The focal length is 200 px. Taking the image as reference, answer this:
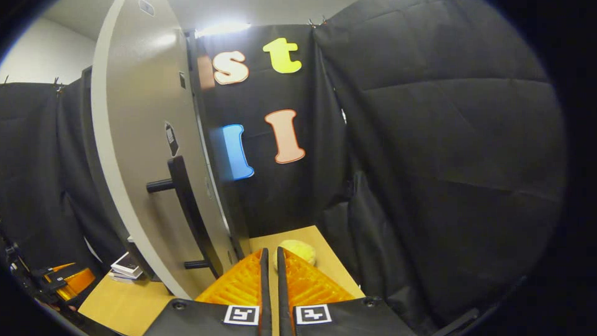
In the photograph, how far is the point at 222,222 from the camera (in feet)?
1.318

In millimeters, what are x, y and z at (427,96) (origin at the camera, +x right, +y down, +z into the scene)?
(425, -253, 503)

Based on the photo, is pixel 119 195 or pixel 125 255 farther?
pixel 125 255

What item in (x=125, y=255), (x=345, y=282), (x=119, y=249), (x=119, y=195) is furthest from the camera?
(x=119, y=249)

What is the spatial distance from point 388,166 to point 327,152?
333 mm

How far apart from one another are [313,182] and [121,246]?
1.413 meters

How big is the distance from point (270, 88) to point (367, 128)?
498 millimetres

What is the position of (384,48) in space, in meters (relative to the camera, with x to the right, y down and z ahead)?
(0.340, -0.494, 0.559)

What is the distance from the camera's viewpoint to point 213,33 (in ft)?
2.383

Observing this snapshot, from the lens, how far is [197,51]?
0.315m

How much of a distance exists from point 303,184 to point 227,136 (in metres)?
0.462

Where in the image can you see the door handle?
[188, 212]

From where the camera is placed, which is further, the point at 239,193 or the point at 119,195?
the point at 239,193

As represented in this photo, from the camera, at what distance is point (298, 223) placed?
1051 millimetres

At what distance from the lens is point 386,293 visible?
0.771 metres

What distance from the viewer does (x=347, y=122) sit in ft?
2.907

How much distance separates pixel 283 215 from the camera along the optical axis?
1.014 meters

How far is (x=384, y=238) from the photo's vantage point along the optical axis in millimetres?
810
